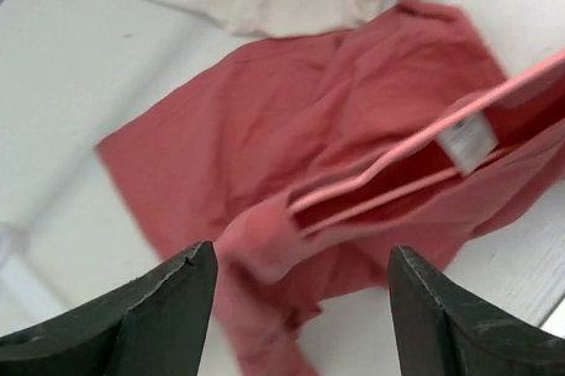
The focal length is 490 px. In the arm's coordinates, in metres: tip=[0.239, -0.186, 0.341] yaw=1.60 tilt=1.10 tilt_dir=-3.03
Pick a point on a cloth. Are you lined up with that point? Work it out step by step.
Cloth: at (306, 131)
Spot straight below the gripper: (370, 287)
Offset right in the picture ~ -0.058 m
Offset up in the picture ~ 0.151 m
Picture right, in the arm's axes = (cos(yaw), sin(yaw)) = (cos(1.60), sin(1.60)) = (-0.029, 1.000)
Picture up, in the arm's axes = (-sin(yaw), cos(yaw)) = (-1.000, -0.029)
Move = offset right * picture right + offset up * picture up = -0.058 * (-0.029, 1.000) + 0.151 * (-1.000, -0.029) = (-0.149, -0.062) m
New position = tip + move = (0.239, -0.186) + (-0.149, -0.062) = (0.090, -0.248) m
Length of the move = sqrt((-0.149)**2 + (-0.062)**2) = 0.161 m
Lined up (within 0.02 m)? 0.161 >= 0.02, so no
